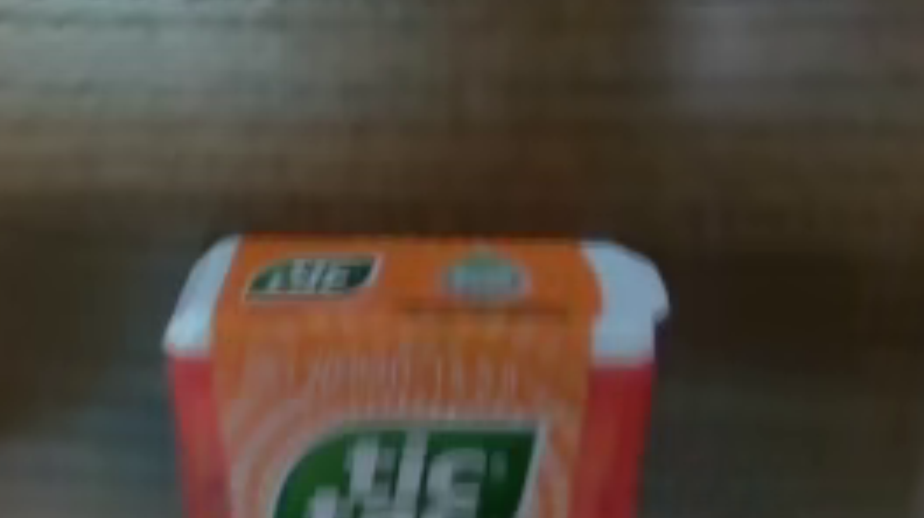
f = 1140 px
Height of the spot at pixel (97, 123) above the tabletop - 0.0 cm
